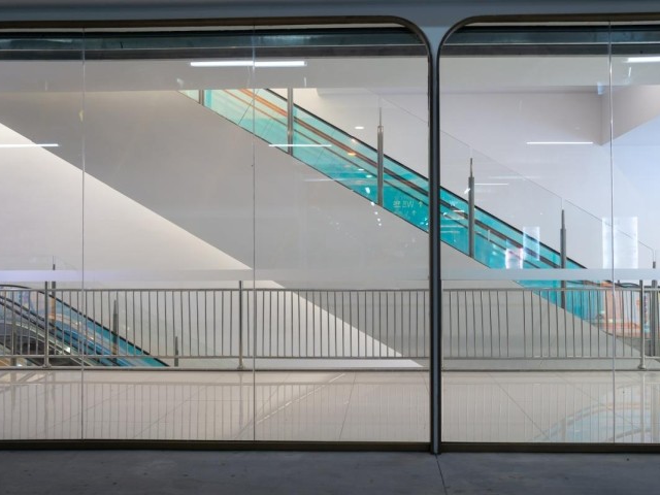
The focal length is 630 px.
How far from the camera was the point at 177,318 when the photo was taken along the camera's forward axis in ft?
19.8

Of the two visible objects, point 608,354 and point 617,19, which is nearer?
point 617,19

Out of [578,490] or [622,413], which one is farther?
[622,413]

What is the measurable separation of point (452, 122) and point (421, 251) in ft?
3.99

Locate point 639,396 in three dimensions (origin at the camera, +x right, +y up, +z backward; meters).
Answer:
(3.08, -1.48, -6.19)

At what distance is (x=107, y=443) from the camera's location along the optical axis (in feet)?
16.5

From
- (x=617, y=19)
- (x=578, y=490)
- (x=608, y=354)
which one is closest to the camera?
(x=578, y=490)

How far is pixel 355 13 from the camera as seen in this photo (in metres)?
5.04

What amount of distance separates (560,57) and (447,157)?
1291 millimetres

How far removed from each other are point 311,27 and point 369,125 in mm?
940

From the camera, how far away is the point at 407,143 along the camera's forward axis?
5351mm

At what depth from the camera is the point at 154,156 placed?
557 centimetres

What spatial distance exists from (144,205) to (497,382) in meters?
3.74

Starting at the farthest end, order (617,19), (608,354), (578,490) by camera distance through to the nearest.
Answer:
1. (608,354)
2. (617,19)
3. (578,490)

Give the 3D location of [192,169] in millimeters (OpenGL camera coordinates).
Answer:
(-1201, 680, -5509)

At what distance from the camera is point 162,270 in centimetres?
562

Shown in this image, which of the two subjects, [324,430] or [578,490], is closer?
[578,490]

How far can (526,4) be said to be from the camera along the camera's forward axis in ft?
16.2

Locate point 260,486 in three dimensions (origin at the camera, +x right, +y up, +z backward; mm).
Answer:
(-462, -1588, -4190)

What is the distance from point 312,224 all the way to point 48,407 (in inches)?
126

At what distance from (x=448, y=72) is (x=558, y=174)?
50.8 inches

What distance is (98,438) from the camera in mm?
5136

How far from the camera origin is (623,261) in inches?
213
